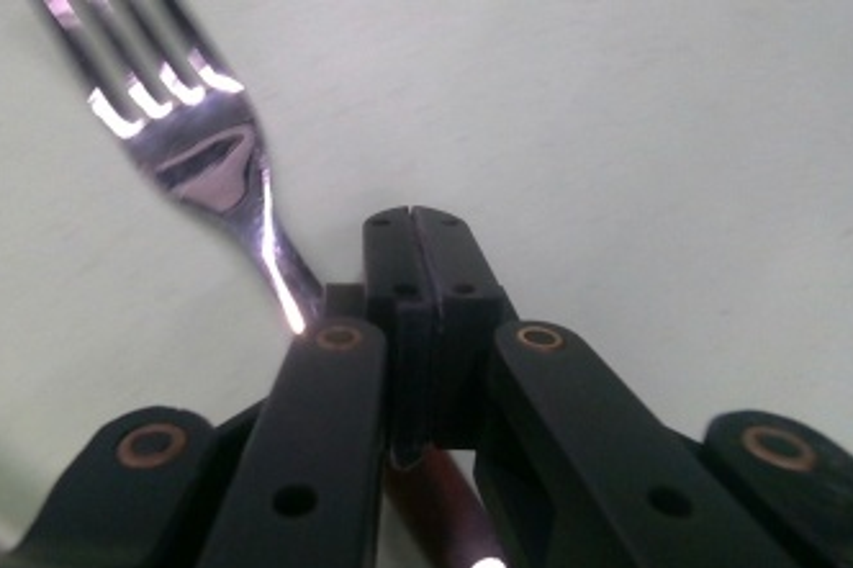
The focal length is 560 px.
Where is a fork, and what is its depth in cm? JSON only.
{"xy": [168, 101], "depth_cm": 10.5}
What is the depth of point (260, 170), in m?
0.106
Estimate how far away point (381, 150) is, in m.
0.109
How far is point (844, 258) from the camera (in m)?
0.121
